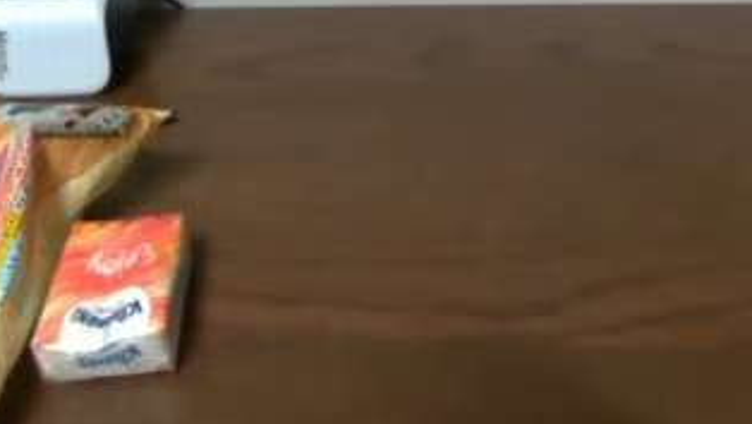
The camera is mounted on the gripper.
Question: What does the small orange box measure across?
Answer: About 5.3cm.

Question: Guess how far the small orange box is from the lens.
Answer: About 29.0cm.

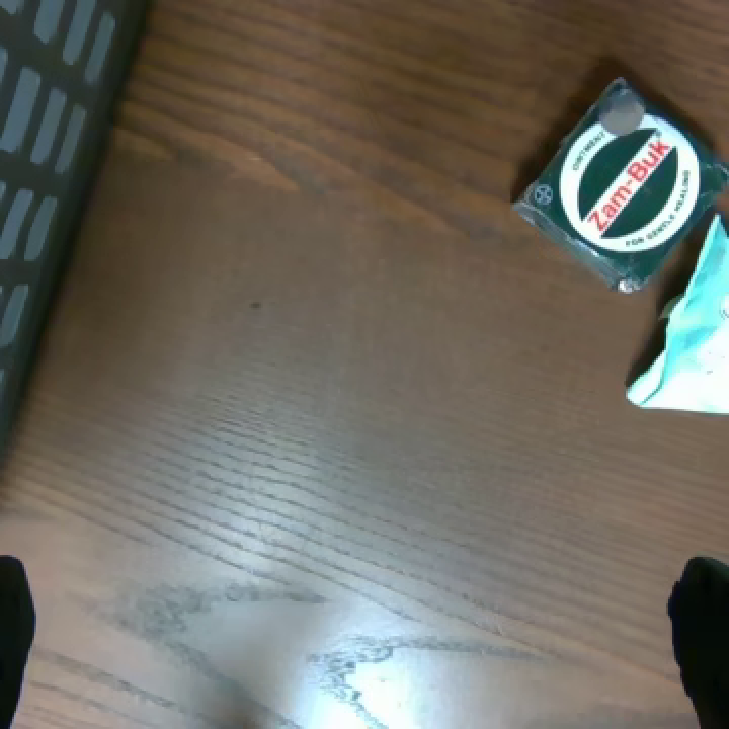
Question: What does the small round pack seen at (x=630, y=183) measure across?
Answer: About 6.2cm.

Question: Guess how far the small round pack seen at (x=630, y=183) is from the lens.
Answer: About 26.6cm.

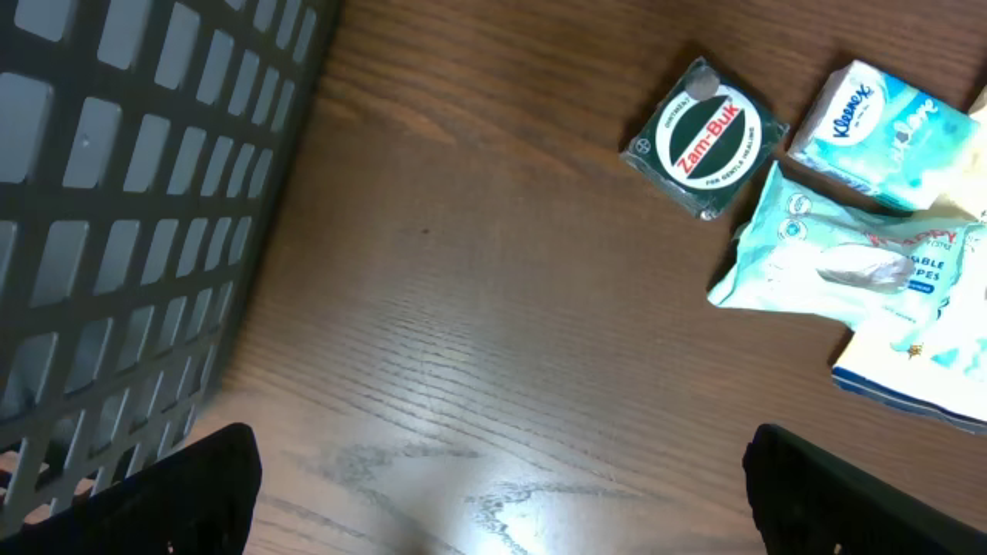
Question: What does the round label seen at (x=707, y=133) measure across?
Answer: About 5.5cm.

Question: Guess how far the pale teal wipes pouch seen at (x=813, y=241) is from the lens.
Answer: About 25.9cm.

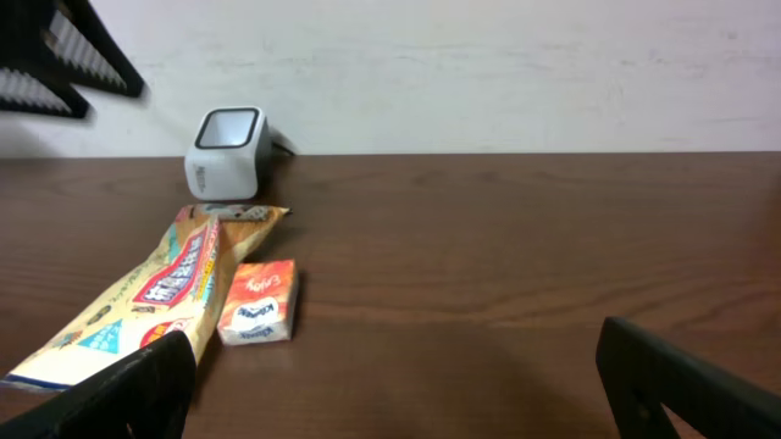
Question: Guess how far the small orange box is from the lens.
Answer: About 28.9cm.

